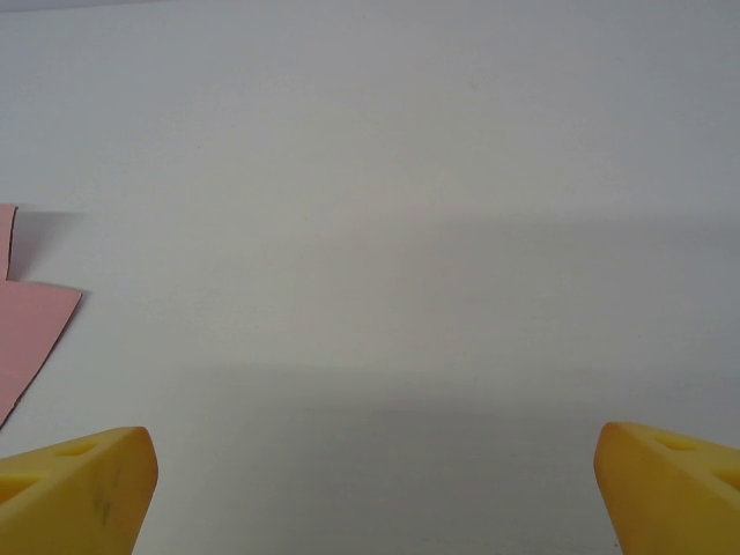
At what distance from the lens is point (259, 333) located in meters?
0.175

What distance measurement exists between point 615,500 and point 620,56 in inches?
10.92

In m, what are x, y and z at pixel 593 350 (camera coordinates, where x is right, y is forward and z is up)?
(0.077, 0.157, -0.026)

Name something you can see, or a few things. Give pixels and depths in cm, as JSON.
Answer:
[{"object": "pink sheet", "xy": [29, 330], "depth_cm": 18.6}]

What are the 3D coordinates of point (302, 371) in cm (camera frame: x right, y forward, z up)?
(-2.5, 16.4, -3.4)

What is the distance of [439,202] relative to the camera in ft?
0.688

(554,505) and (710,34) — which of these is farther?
(710,34)

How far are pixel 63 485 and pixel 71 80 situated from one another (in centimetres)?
35.4

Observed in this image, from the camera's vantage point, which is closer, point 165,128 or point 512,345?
point 512,345

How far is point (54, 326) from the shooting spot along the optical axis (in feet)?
0.611

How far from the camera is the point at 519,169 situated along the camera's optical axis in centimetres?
21.8

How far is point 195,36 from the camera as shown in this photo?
0.351m

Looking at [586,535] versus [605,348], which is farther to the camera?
[605,348]

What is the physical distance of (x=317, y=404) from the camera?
15.5cm

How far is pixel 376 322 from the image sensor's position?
173 mm

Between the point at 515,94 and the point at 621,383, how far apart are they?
0.582 feet

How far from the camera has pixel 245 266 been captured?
0.197 m

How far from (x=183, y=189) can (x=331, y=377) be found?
138 mm
